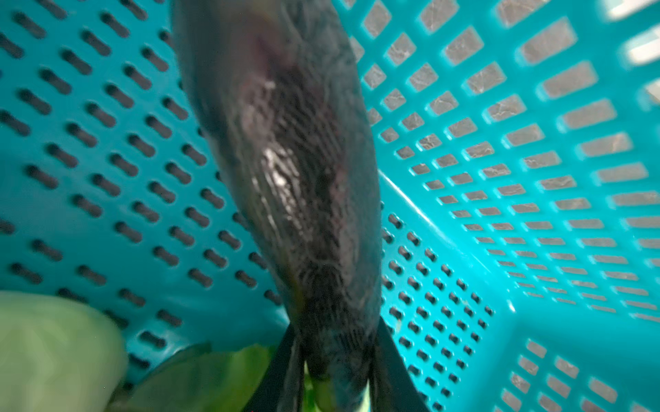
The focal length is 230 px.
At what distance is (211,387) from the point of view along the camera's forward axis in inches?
2.84

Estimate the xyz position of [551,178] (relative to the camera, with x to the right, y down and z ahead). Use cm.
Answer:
(7.5, -0.6, 8.0)

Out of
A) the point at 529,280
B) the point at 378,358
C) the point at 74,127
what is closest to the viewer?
the point at 378,358

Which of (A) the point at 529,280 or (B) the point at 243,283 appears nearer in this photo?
(B) the point at 243,283

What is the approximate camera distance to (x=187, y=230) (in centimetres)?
9.5

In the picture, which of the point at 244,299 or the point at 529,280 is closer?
the point at 244,299

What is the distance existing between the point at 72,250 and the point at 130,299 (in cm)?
2.6

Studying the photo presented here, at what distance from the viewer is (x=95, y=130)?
0.275ft

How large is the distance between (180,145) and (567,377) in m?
0.222

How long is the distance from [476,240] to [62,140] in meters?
0.184

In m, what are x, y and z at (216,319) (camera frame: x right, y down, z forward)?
(-0.051, 0.048, 0.099)

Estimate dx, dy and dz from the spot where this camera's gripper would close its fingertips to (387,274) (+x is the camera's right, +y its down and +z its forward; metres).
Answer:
(0.029, -0.013, 0.031)

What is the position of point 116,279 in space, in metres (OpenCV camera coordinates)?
(-0.083, 0.029, 0.088)

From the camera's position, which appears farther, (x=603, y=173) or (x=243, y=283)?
(x=243, y=283)

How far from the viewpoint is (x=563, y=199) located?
0.081 metres

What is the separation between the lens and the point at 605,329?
0.118 m

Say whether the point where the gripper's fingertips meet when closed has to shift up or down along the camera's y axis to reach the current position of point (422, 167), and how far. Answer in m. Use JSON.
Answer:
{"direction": "up", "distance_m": 0.064}

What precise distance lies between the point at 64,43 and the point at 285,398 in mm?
130

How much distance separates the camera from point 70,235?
0.084 metres

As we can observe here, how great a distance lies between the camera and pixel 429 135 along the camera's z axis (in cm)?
9.6

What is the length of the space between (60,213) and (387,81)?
0.125 meters

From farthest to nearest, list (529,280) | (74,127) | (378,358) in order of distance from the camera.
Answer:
1. (529,280)
2. (74,127)
3. (378,358)

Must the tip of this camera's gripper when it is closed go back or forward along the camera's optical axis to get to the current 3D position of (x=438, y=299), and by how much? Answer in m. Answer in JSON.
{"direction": "forward", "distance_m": 0.042}

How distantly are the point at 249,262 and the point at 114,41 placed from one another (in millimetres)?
93

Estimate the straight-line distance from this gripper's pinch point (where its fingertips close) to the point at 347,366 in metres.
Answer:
0.031

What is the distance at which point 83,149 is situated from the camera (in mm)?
83

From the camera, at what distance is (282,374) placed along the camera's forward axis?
0.065 metres
